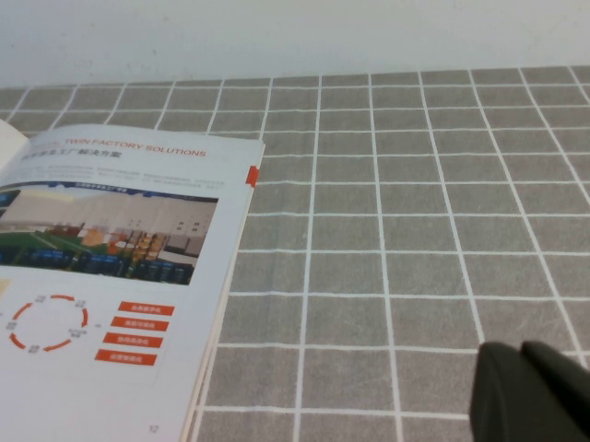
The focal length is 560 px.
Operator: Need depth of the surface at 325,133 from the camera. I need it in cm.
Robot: 48.0 centimetres
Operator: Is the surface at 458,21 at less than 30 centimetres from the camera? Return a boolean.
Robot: false
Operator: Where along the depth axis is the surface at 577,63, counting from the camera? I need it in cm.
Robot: 55.1 centimetres
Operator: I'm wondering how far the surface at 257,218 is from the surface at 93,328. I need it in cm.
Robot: 13.2 centimetres
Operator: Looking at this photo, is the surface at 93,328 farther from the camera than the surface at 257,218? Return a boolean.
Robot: false
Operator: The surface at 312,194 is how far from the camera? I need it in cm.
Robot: 41.1 centimetres
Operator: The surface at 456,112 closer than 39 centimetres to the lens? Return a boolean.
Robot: false
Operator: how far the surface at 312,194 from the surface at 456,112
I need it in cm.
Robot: 17.8 centimetres
